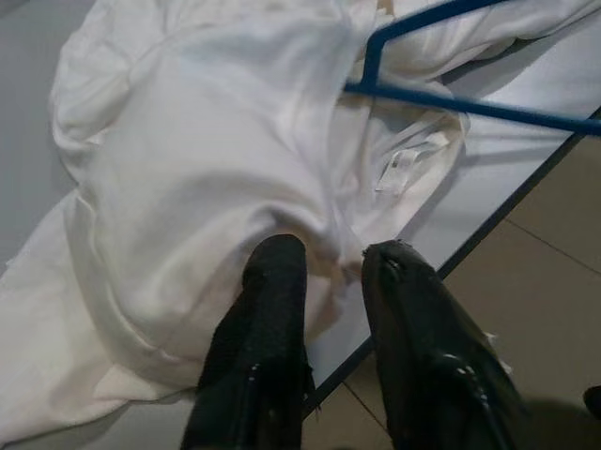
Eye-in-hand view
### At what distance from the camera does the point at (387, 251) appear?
I'd estimate 8.8 centimetres.

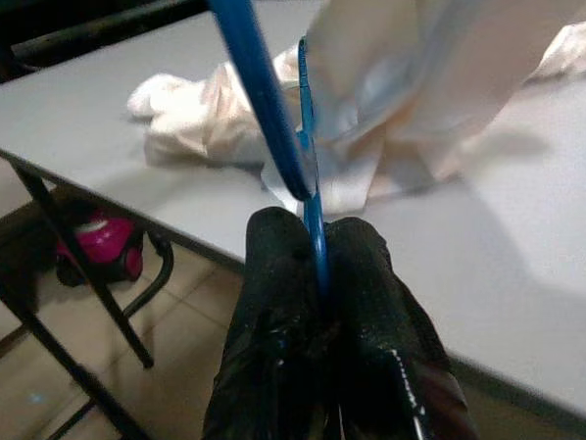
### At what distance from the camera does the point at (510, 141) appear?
I'd estimate 26.6 centimetres.

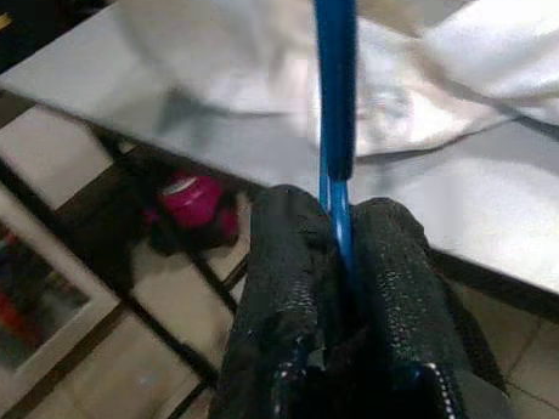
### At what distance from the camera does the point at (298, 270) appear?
I'd estimate 6.9 centimetres.

